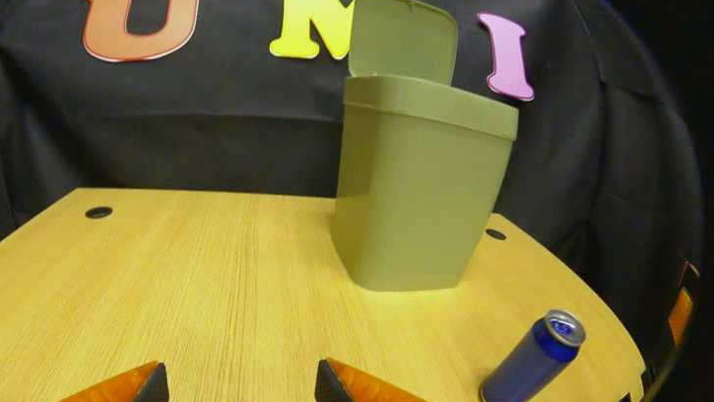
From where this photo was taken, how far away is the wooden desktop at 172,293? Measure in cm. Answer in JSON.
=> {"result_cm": 27.8}
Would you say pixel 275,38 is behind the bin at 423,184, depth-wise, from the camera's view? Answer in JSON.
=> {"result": true}
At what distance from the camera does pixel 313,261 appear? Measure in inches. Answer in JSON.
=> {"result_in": 16.2}
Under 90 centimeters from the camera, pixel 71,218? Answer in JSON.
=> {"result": true}
